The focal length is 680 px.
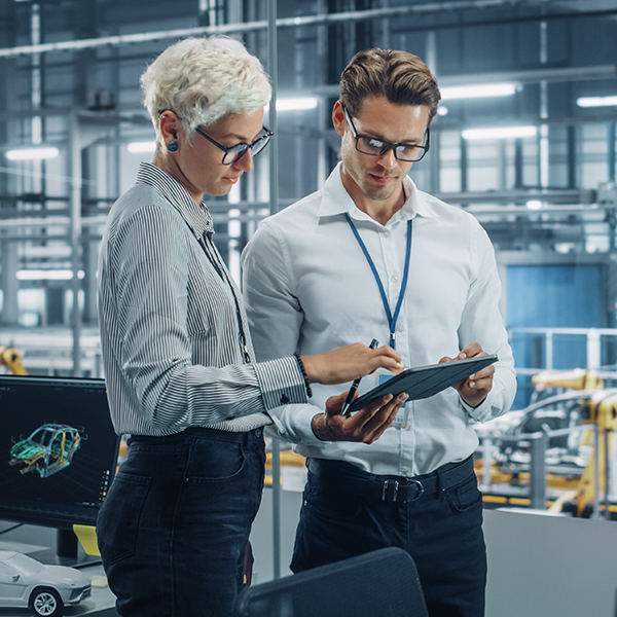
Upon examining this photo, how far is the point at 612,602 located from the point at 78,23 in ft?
38.5

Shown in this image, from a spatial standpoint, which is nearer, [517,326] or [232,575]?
[232,575]

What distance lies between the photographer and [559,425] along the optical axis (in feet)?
19.3

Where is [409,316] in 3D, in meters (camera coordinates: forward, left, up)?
(1.26, -0.19, -0.01)

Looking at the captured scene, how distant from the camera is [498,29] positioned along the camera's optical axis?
38.1ft

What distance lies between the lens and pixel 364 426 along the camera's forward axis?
105 centimetres

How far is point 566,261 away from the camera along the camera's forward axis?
32.2ft

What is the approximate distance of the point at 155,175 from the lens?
986mm

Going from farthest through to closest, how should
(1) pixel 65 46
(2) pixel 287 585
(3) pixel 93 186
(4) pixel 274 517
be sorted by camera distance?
1. (3) pixel 93 186
2. (1) pixel 65 46
3. (4) pixel 274 517
4. (2) pixel 287 585

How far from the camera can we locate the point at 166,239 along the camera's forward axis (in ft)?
2.94

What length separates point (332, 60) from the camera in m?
7.39

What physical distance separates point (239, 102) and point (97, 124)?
17.4 ft

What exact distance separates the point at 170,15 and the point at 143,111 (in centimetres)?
323

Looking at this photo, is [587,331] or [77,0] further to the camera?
[77,0]

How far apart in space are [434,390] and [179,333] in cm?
44

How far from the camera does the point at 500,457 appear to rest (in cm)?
629

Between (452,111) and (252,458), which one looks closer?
(252,458)

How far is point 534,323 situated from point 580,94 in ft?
13.2

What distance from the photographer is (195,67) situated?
95 cm

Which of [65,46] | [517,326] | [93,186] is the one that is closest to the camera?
[65,46]

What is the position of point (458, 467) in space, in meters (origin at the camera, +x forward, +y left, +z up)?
(1.26, -0.28, -0.30)

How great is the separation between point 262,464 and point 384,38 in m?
9.89

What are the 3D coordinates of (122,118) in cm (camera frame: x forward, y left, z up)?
(570, 156, 159)
